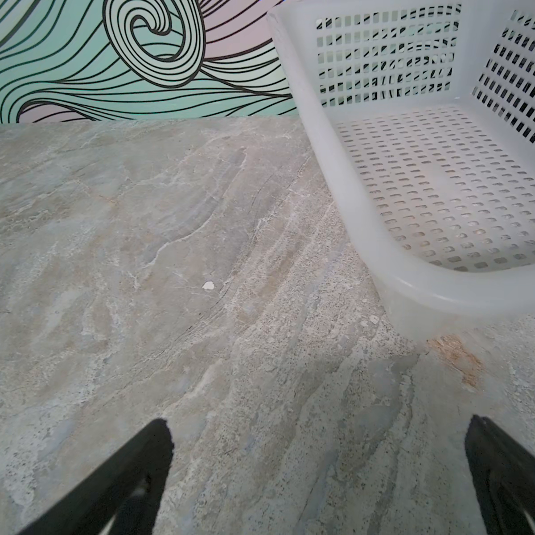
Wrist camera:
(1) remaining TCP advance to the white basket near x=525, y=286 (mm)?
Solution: About 22 mm
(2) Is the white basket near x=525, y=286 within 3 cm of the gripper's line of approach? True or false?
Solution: False
